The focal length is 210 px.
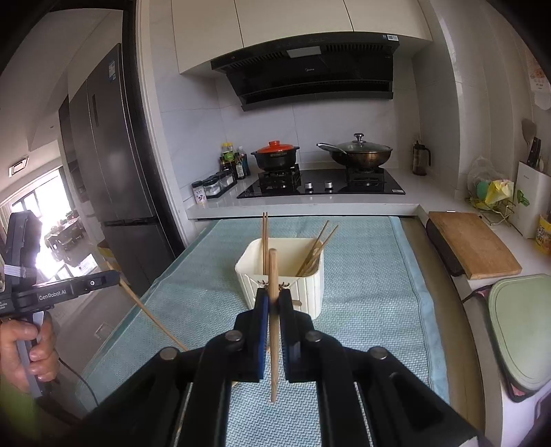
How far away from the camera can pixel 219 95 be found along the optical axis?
1.160m

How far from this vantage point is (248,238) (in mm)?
756

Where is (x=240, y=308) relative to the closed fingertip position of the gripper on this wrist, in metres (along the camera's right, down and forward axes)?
(-0.076, 0.130, 0.347)

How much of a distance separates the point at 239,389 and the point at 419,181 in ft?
3.657

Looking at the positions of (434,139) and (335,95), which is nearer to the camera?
(434,139)

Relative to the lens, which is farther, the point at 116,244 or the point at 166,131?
the point at 116,244

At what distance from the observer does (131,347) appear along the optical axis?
385 mm

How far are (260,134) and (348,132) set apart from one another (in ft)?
1.822

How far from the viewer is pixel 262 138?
125.9cm

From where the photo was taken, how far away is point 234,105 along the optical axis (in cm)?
117.6

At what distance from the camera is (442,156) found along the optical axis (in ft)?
2.357

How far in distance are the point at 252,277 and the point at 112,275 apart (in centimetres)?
24.5

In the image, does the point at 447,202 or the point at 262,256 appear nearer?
the point at 262,256

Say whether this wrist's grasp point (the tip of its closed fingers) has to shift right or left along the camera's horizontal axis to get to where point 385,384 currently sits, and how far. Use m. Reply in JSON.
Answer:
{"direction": "right", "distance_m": 0.033}

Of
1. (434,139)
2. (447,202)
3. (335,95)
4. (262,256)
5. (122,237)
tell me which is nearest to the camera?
(262,256)

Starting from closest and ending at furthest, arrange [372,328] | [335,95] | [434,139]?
[372,328] → [434,139] → [335,95]

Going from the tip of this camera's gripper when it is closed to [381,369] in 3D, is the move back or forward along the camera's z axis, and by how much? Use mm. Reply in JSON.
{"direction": "back", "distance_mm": 77}

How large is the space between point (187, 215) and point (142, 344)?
713 mm

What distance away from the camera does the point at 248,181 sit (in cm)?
122.7

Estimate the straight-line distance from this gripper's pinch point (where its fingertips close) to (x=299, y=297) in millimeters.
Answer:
266

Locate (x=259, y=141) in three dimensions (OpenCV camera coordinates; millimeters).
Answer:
(-86, -627, 1275)

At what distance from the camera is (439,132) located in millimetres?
689

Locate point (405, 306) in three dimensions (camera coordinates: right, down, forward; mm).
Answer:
(286, 149, 374)

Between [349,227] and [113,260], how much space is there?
6.379ft

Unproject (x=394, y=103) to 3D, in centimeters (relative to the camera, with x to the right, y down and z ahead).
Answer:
(71.8, -78.9, 90.1)

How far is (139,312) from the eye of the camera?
495mm

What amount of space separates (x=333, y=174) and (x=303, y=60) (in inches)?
25.69
